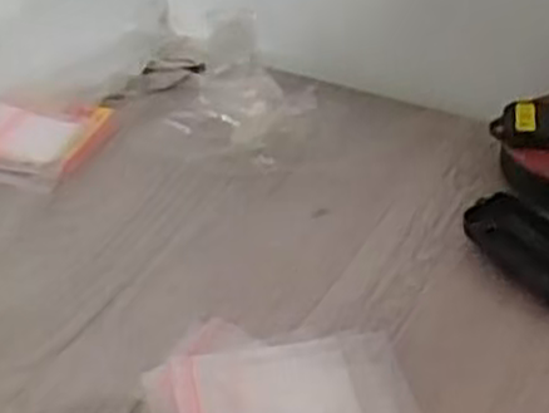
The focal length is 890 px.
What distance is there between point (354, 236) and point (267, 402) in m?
0.174

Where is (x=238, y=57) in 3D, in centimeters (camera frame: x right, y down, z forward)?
(-3.4, -13.8, 84.4)

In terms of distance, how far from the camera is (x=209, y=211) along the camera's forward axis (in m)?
0.724

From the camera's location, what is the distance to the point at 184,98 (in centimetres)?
82.4

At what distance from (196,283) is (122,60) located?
28.5cm

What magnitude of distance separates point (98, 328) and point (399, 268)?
0.228m

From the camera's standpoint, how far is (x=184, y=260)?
68.2 centimetres

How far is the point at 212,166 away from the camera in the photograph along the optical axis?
0.755m

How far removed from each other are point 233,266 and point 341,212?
10.3 centimetres

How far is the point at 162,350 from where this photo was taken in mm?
615

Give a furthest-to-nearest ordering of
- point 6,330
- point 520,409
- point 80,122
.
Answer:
point 80,122
point 6,330
point 520,409

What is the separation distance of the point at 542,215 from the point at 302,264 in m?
0.182

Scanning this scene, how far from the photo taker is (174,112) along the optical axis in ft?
2.543

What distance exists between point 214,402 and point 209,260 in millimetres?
140

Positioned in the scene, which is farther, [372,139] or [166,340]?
[372,139]

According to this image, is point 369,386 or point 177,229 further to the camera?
point 177,229

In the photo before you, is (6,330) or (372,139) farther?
(372,139)

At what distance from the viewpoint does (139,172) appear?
74.1 cm

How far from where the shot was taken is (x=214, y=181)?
746 millimetres

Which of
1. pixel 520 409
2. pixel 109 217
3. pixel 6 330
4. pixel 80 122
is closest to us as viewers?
pixel 520 409

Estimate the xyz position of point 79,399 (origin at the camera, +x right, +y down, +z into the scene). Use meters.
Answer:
(-0.131, 0.130, 0.586)

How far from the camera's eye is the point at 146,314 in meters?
0.638

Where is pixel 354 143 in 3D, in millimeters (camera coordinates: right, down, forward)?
(68, -53, 774)
